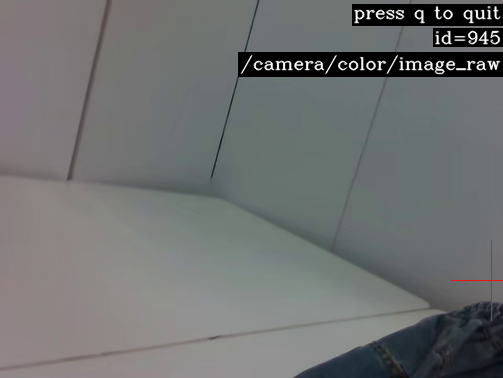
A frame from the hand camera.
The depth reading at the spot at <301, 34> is 109.8 cm.
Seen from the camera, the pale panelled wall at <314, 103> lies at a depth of 105.1 cm.
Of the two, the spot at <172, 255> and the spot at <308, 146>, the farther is the spot at <308, 146>.
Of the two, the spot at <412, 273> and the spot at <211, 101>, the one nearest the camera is the spot at <412, 273>.
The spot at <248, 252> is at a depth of 77.5 cm.
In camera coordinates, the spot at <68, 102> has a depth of 89.9 cm.
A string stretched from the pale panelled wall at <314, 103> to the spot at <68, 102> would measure 50.5 cm.
